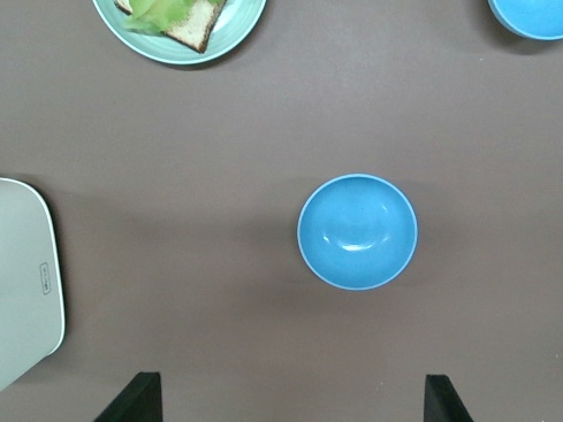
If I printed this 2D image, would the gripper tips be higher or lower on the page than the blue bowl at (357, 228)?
Lower

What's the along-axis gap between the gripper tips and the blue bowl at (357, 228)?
38.9cm

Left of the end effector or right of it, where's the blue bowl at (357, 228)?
Right

